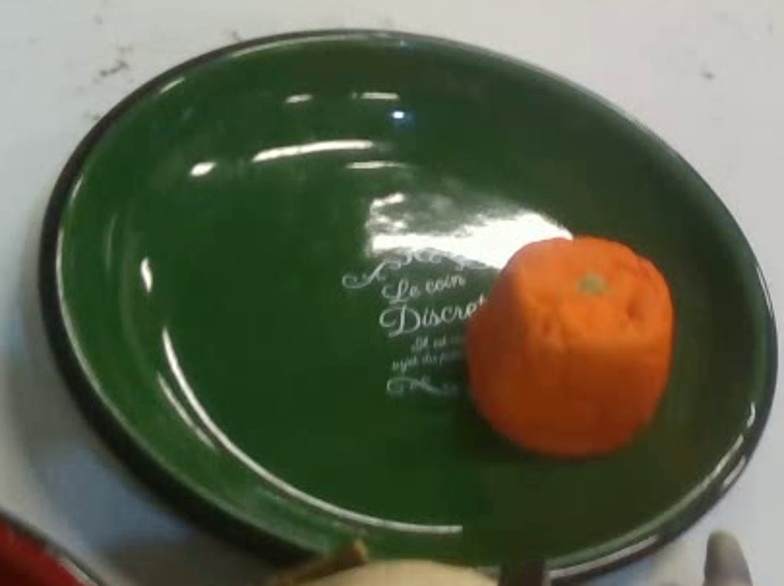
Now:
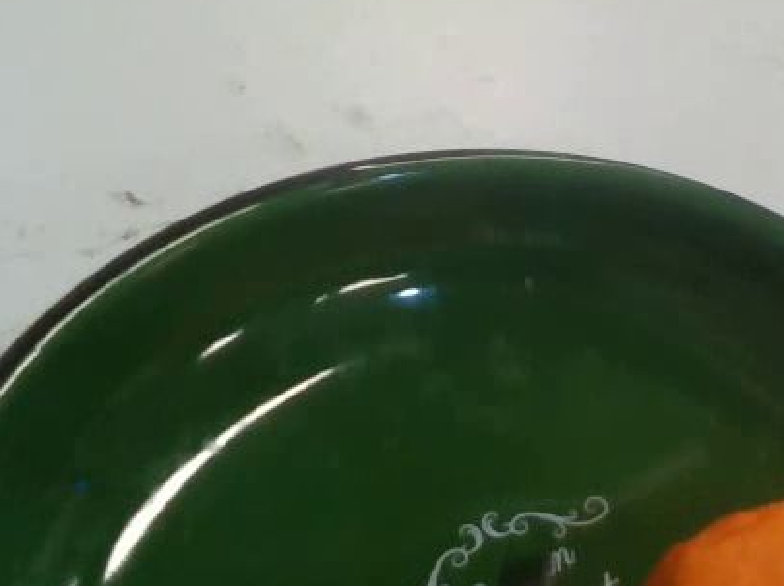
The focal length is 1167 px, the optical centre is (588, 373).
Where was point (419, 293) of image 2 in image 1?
[403, 119]
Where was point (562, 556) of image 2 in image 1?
[457, 279]
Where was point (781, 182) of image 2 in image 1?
[656, 126]
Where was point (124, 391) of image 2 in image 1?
[218, 119]
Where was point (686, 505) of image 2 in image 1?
hidden
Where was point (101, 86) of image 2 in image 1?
out of view
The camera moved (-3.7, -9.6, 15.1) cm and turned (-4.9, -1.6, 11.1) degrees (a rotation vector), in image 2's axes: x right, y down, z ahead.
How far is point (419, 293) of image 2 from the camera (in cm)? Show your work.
Match in image 1: (403, 119)
Lens distortion: small
Corrected for the turn = (403, 119) rotated by (4.9, 1.6, -11.1) degrees = (377, 53)
Shift in y = 53 - 293 = -240 px
Pixels from centre = 53 - 373 = -320 px
Depth = (focal length · move down - pixels from centre · move ahead) / shift = (1167 · (-9.6) - (-320) · 15.1) / (-240) = (-11203.2 - (-4832)) / (-240) = -6371.2 / (-240) = 26.5 cm
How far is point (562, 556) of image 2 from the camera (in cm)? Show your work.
Match in image 1: (457, 279)
Lens distortion: small
Corrected for the turn = (457, 279) rotated by (4.9, 1.6, -11.1) degrees = (463, 203)
Shift in y = 203 - 556 = -353 px
Pixels from centre = 203 - 373 = -170 px
Depth = (focal length · move down - pixels from centre · move ahead) / shift = (1167 · (-9.6) - (-170) · 15.1) / (-353) = (-11203.2 - (-2567)) / (-353) = -8636.2 / (-353) = 24.5 cm
